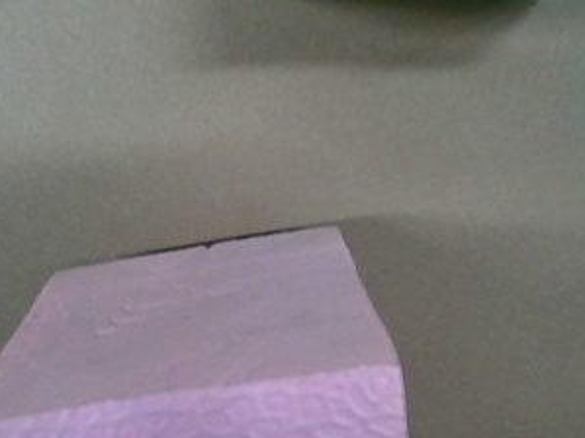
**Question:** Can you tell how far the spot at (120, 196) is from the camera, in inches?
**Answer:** 6.8 inches.

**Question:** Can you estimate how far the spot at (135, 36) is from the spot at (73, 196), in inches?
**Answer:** 1.5 inches.

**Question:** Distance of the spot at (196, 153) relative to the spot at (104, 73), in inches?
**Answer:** 1.0 inches.

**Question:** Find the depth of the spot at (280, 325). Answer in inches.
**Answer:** 4.4 inches.

